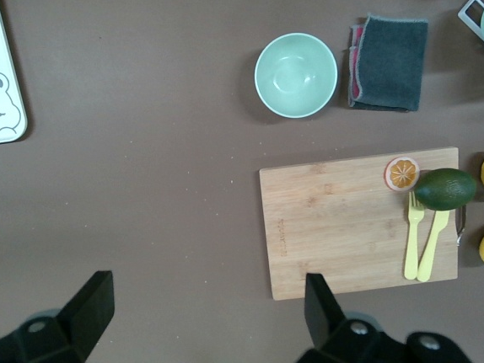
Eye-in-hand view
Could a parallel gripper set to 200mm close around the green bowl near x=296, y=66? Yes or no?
Yes.

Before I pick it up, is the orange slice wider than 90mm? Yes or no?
No.

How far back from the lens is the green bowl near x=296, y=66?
499mm.

